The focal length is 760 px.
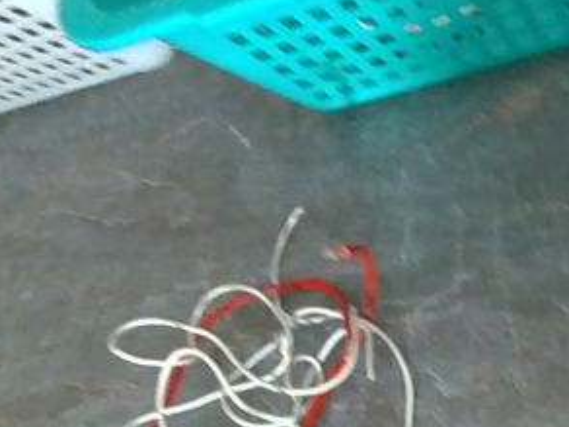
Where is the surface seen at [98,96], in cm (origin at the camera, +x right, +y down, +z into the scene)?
(-9.7, -6.2, 43.2)

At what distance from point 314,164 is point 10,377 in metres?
0.17

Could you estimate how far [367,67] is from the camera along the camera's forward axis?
28.3 cm

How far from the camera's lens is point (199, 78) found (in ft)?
1.28

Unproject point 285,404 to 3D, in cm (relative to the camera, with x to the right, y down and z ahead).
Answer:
(0.1, 6.9, 27.8)

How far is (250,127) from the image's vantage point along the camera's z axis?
1.162 ft

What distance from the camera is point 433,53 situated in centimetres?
27.4

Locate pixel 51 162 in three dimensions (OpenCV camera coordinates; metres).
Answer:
(-0.119, -0.026, 0.429)

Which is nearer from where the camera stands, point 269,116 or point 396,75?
point 396,75

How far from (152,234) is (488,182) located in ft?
0.52

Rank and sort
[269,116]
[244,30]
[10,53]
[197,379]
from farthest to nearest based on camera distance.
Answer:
1. [10,53]
2. [269,116]
3. [197,379]
4. [244,30]

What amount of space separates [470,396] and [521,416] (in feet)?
0.06

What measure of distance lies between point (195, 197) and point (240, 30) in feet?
0.38

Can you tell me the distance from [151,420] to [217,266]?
6.6 cm

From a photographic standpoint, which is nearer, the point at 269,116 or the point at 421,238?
the point at 421,238

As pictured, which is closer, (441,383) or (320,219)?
(441,383)

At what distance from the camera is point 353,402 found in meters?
0.26

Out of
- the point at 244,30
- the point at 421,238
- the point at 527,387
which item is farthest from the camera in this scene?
the point at 421,238

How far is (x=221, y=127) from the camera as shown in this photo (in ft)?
1.20

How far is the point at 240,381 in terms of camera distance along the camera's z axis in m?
0.29

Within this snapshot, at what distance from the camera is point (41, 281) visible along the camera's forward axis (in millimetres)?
388

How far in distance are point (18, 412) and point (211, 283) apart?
0.11m

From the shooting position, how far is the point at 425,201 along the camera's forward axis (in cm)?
28.2
